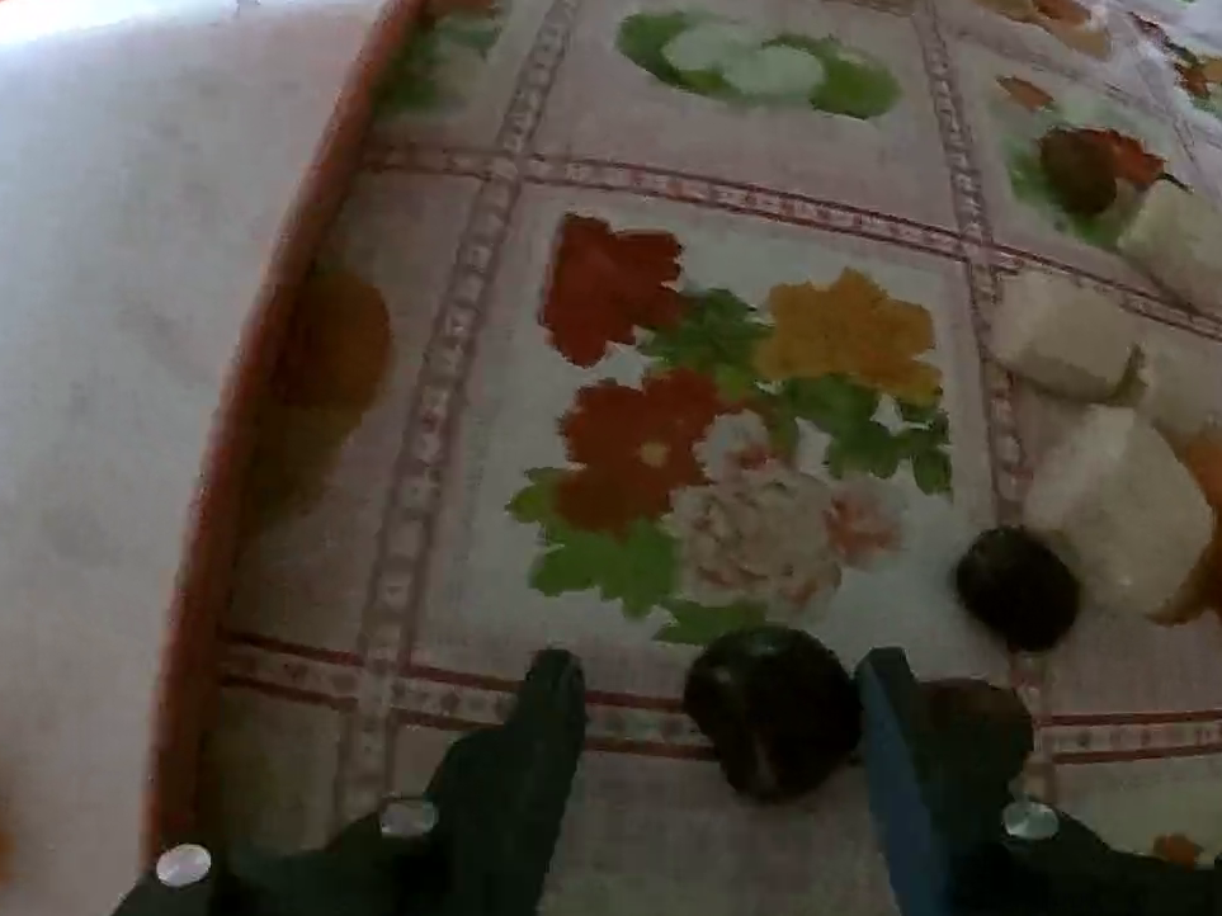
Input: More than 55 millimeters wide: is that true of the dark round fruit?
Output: Nope
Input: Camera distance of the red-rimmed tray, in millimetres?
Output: That's 114 millimeters.
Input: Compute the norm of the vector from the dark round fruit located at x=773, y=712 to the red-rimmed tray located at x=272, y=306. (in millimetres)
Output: Around 104 millimeters, point to point.
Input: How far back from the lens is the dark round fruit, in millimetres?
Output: I'd estimate 112 millimeters.
